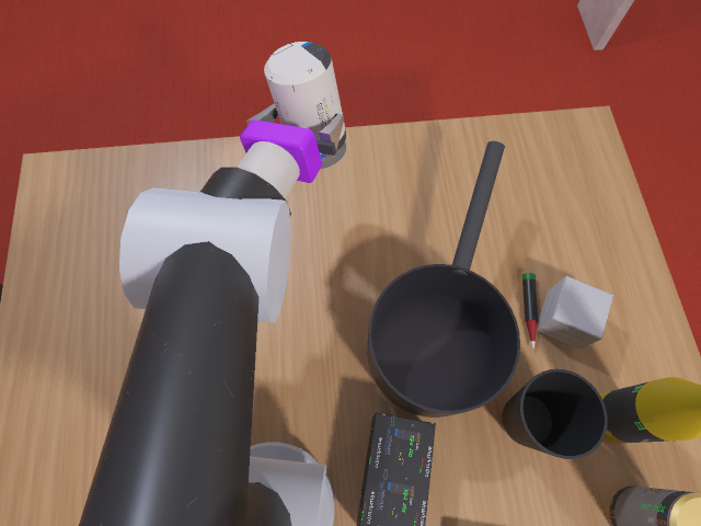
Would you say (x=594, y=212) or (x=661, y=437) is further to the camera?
(x=594, y=212)

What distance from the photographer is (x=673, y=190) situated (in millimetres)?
1556

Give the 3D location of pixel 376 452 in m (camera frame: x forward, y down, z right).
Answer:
(0.530, 0.202, 0.028)

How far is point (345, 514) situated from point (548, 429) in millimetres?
265

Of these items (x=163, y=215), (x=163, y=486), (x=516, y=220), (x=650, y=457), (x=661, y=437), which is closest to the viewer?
(x=163, y=486)

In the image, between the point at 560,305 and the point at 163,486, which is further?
the point at 560,305

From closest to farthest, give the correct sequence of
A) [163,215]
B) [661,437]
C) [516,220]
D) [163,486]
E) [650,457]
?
[163,486]
[163,215]
[661,437]
[650,457]
[516,220]

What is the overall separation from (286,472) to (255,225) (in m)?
0.229

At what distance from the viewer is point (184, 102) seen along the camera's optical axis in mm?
1653

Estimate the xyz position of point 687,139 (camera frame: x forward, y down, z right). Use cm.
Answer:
(162.5, -40.5, 110.6)

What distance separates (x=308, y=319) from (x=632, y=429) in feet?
1.285

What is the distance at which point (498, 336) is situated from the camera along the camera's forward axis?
0.613 metres

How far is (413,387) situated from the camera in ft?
2.041

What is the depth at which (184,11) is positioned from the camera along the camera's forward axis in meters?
1.800

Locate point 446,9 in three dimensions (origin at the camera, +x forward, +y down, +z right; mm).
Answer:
(1821, -933, 353)

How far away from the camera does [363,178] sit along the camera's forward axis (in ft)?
2.414

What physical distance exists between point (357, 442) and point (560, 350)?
288 millimetres

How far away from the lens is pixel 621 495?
566 millimetres

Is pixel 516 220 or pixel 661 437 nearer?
pixel 661 437

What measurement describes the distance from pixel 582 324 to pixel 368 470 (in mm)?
306

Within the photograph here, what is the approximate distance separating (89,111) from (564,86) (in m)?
1.603

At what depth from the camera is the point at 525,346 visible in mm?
647

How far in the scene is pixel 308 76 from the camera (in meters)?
0.476
